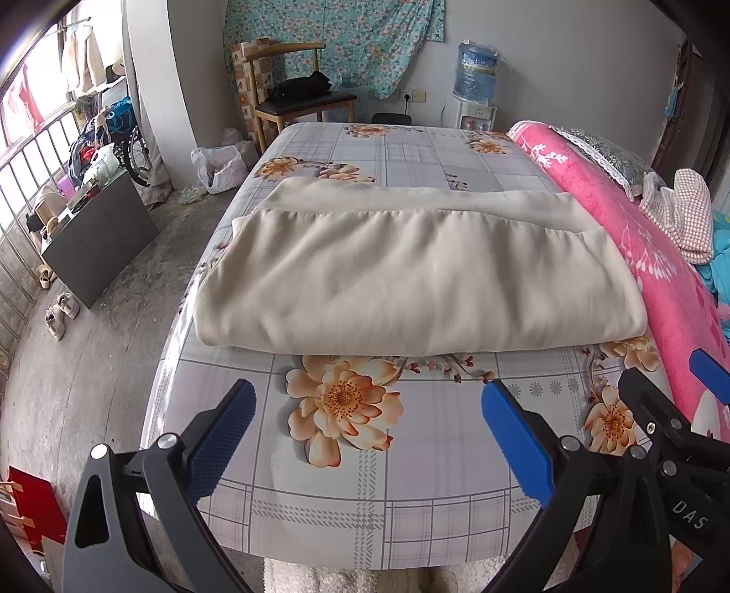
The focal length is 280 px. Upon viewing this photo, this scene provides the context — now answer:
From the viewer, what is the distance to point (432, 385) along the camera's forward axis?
22.1 centimetres

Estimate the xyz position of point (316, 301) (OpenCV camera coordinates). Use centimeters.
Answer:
(-4.0, -0.4, 23.7)

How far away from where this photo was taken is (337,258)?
26.0cm

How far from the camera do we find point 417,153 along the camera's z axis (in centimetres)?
47.0

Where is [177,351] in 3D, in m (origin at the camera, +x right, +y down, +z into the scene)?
(-0.184, 0.044, 0.230)

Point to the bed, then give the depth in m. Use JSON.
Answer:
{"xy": [411, 502], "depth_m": 0.165}

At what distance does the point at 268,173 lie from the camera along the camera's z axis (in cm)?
42.2

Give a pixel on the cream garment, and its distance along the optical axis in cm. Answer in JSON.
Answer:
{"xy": [411, 273], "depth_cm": 24.2}

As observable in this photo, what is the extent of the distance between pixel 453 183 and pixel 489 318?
11.35 inches

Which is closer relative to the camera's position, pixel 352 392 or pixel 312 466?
pixel 312 466

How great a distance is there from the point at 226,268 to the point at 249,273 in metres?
0.02

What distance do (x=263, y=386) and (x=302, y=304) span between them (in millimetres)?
79

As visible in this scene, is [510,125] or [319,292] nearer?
[319,292]

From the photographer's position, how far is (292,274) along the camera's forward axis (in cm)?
25.6

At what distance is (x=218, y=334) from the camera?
0.22 metres

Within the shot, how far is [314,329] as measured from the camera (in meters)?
0.22

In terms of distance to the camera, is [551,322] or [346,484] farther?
[551,322]

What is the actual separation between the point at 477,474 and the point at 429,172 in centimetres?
43.4

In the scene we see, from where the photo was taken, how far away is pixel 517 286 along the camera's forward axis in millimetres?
233
